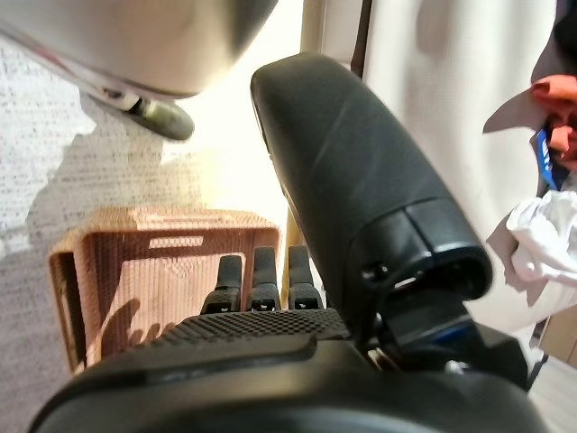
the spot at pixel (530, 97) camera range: 37 cm
